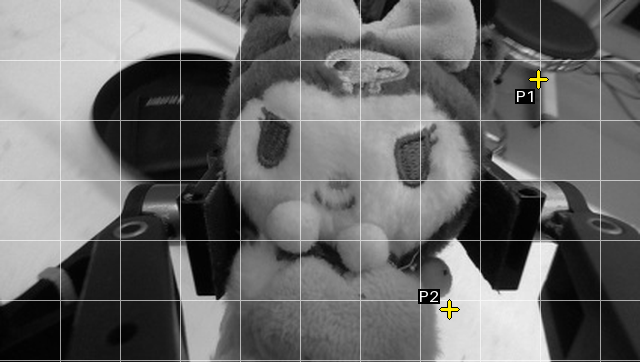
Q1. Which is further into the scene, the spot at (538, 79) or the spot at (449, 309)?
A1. the spot at (538, 79)

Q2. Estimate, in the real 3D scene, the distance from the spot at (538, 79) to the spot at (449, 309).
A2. 175.5cm

